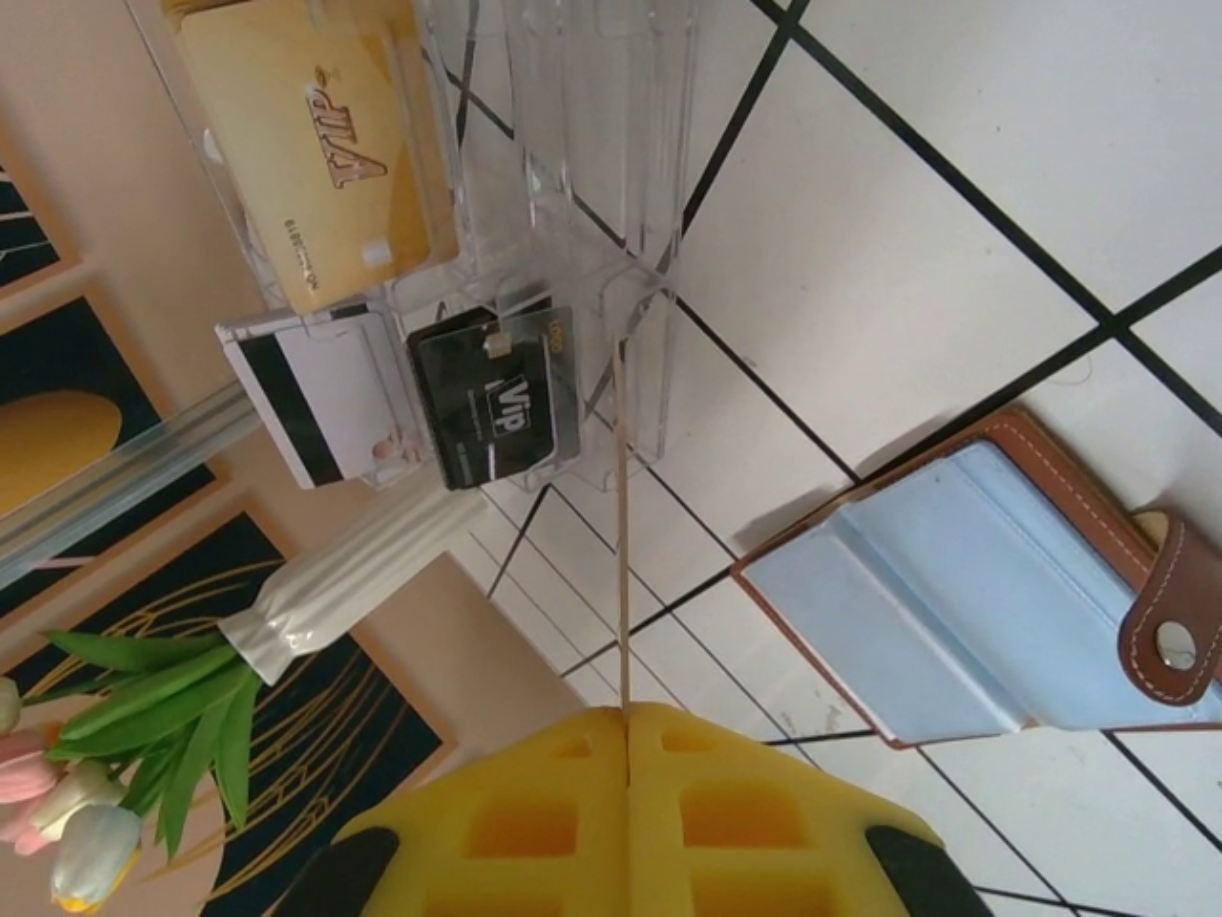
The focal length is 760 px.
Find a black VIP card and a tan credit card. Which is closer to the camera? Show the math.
Black VIP card: pixel (499, 383), depth ≈ 27.9 cm
Tan credit card: pixel (302, 104), depth ≈ 19.3 cm
Compare the depths: 19.3 < 27.9
Closer to the camera: tan credit card
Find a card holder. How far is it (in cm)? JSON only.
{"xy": [978, 593], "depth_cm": 22.7}
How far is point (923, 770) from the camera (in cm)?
33.7
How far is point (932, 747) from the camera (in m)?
0.319
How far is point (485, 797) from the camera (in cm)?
7.0
